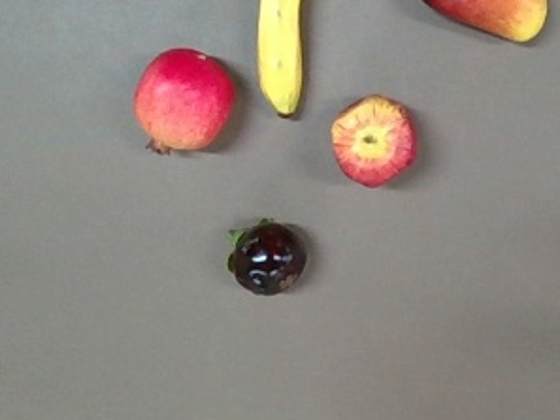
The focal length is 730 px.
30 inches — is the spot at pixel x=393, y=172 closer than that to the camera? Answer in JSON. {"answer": true}
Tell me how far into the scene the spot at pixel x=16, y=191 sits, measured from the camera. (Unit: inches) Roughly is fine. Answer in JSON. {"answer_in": 27}
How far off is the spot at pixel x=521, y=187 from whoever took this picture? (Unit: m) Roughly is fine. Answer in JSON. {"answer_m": 0.60}
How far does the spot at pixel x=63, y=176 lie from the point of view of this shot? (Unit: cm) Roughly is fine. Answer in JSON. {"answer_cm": 68}
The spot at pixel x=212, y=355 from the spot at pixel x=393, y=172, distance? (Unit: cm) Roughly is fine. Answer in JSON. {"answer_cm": 24}
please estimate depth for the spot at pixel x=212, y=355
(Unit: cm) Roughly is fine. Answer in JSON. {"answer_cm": 67}
